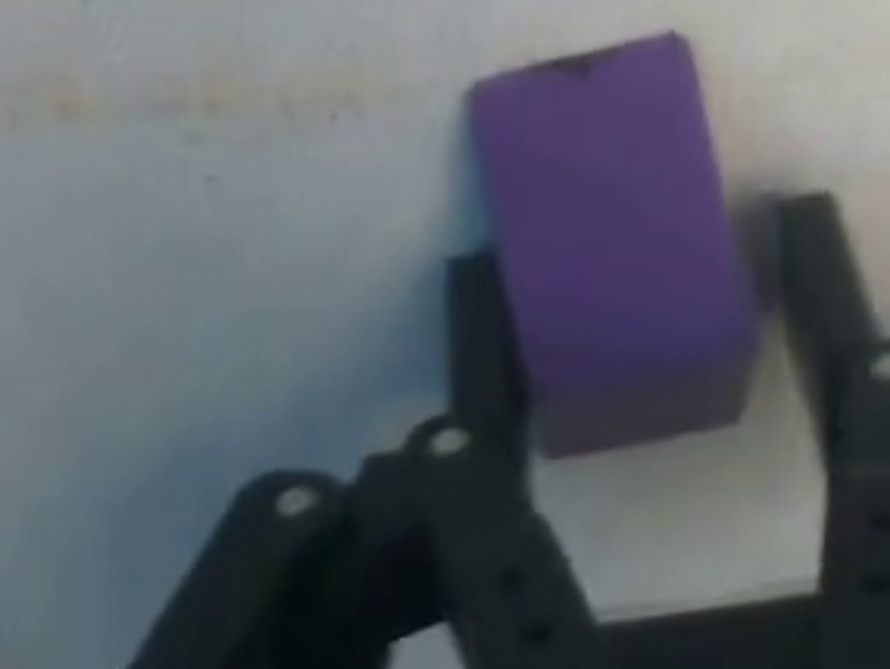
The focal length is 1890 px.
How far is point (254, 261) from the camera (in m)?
0.251
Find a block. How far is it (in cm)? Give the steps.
Position in the image: (598, 189)
Endpoints: (501, 276), (731, 219)
Span in pixels = √((731 - 501)² + (276 - 219)²) = 237 px
Real span ≈ 2.8 cm
Distance = focal length · real span / span in pixels = 1890 · 2.8 / 237 = 22.3 cm
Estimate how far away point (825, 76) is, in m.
0.239
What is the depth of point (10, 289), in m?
0.252
